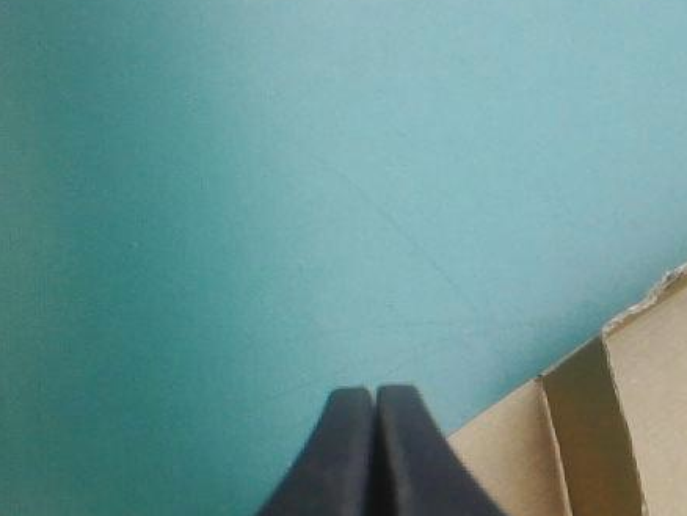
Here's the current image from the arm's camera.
the spot at pixel (88, 316) z distance from camera = 42cm
camera range to the spot at pixel (438, 505) = 8cm
camera depth of the spot at pixel (39, 259) = 42cm
the spot at pixel (49, 399) z distance from camera = 40cm
depth at the spot at pixel (159, 80) = 46cm
spatial distance the spot at pixel (563, 284) to the spot at pixel (39, 259) = 29cm
the spot at pixel (50, 325) depth value = 41cm
the spot at pixel (563, 284) z distance from camera = 43cm
